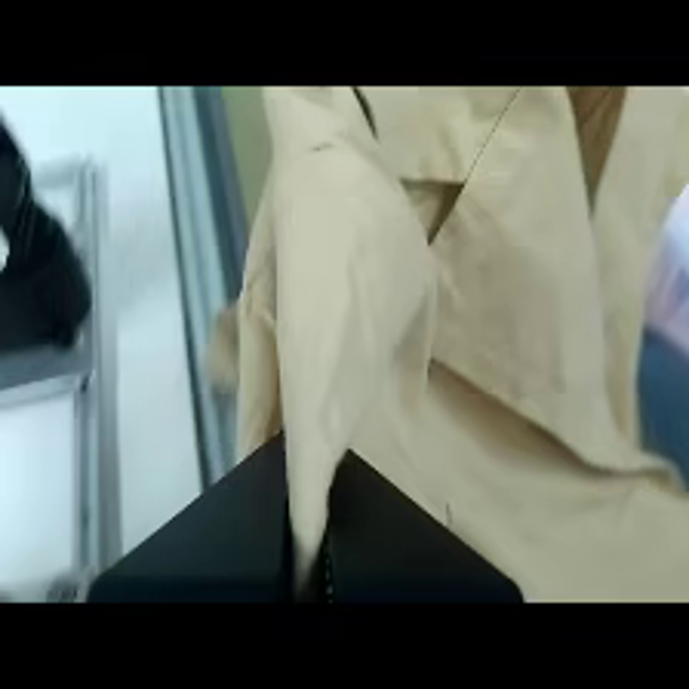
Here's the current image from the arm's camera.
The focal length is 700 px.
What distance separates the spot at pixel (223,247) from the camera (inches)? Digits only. 28.2
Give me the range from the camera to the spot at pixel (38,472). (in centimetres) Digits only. 57.4
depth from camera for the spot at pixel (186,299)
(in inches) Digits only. 26.6
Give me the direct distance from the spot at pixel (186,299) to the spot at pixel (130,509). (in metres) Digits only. 0.223
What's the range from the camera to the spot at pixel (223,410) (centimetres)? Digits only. 59.1
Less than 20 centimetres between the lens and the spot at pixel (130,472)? no
